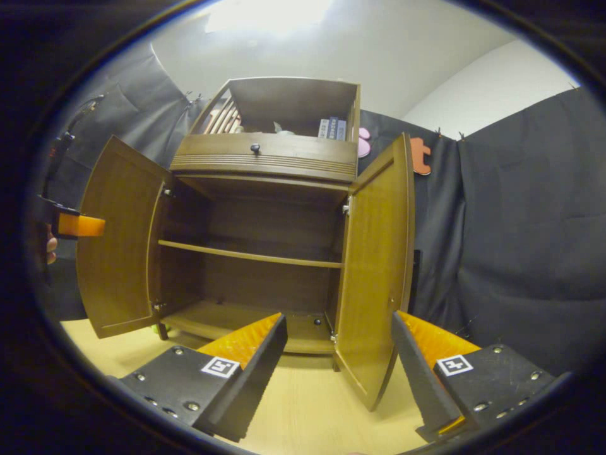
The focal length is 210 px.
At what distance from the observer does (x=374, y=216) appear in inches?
12.67

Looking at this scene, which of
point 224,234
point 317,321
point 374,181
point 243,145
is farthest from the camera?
point 224,234

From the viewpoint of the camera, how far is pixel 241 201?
81.8 centimetres

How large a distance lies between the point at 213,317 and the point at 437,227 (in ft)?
3.639

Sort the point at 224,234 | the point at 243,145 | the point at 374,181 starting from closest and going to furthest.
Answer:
the point at 374,181 < the point at 243,145 < the point at 224,234

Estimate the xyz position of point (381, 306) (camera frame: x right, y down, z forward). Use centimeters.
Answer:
(10.4, 12.3, 24.2)

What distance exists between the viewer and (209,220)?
793 mm

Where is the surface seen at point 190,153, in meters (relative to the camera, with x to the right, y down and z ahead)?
(-0.372, -0.264, 0.535)

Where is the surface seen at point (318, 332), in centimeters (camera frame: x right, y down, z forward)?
(3.8, 40.0, 60.0)

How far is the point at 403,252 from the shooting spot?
208 millimetres

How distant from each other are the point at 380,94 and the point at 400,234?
2612 mm

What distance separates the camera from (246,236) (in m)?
0.806

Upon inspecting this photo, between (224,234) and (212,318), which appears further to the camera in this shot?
(224,234)

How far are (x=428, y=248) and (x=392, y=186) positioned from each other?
80.5 cm

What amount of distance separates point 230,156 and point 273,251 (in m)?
0.448

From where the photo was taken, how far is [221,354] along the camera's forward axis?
8.4 centimetres

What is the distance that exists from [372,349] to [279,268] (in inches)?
24.37

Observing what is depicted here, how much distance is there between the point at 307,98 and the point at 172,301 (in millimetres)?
1086

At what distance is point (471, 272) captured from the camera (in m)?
0.724

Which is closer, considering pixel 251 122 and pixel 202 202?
pixel 202 202

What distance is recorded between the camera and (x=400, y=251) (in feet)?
0.704

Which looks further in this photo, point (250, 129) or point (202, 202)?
point (250, 129)

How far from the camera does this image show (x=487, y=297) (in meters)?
0.592
